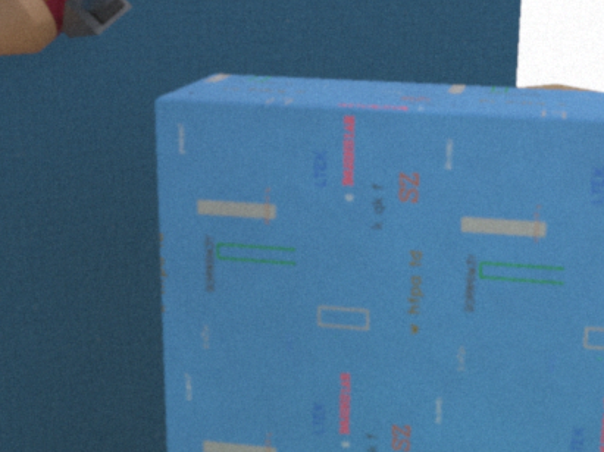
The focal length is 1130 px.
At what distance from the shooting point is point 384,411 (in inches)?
14.61

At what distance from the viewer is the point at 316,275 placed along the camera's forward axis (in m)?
0.364

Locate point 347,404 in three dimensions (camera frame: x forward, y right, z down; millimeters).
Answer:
(374, 15, 59)

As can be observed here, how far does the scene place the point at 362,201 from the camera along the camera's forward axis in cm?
35.4

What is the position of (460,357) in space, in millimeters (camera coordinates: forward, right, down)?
(360, 51, 42)

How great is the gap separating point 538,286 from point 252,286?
0.093 meters

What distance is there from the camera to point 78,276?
84.3 centimetres

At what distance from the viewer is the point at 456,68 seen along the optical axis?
0.989m

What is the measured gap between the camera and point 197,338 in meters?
0.380

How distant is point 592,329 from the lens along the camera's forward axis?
1.139 feet

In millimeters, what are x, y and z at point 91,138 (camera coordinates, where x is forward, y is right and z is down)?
(825, -151, -63)

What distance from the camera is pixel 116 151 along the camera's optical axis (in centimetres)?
83.7

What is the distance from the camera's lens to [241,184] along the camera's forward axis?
0.362 metres
